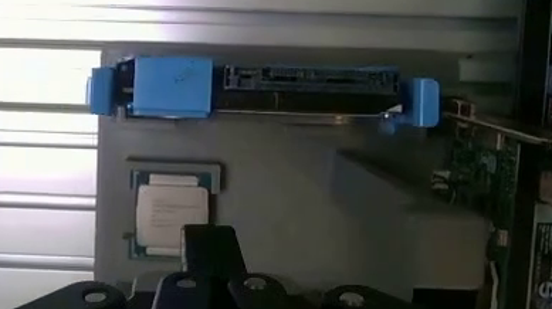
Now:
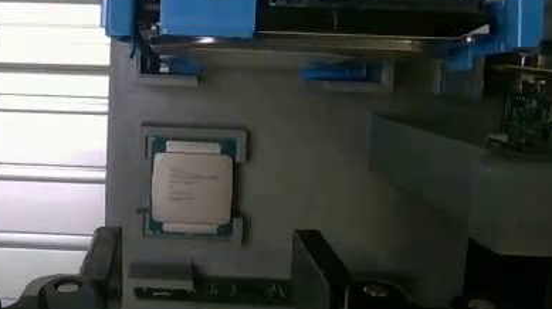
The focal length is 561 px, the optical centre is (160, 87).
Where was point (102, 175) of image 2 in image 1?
[93, 203]
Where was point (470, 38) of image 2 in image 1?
[387, 115]
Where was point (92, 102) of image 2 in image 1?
[84, 137]
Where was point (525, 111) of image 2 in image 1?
[463, 152]
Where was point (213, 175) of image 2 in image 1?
[191, 204]
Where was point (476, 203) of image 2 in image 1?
[399, 244]
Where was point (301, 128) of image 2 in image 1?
[270, 161]
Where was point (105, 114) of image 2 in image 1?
[95, 148]
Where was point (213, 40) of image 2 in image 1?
[178, 116]
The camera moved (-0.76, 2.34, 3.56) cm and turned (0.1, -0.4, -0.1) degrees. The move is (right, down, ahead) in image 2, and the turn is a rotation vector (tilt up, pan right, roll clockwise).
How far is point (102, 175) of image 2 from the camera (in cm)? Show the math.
In image 1: (93, 203)
Lens distortion: small
With the camera's turn undone = (93, 203) rotated by (-0.1, 0.4, 0.1) degrees = (97, 204)
Disparity in y = 204 - 175 = 29 px
Pixels from centre = 204 - 87 = 117 px
Depth = (focal length × move down - pixels from centre × move ahead) / disparity = (561 × 2.34 - 117 × 3.56) / 29 = (1312.74 - 416.52) / 29 = 896.22 / 29 = 30.9 cm
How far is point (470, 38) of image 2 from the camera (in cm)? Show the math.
In image 1: (387, 115)
Lens distortion: small
With the camera's turn undone = (387, 115) rotated by (-0.1, 0.4, 0.1) degrees = (392, 116)
Disparity in x = 392 - 470 = -78 px
Pixels from centre = 392 - 160 = 232 px
Depth = (focal length × move right - pixels from centre × move ahead) / disparity = (561 × (-0.76) - 232 × 3.56) / (-78) = (-426.36 - 825.92) / (-78) = -1252.28 / (-78) = 16.1 cm
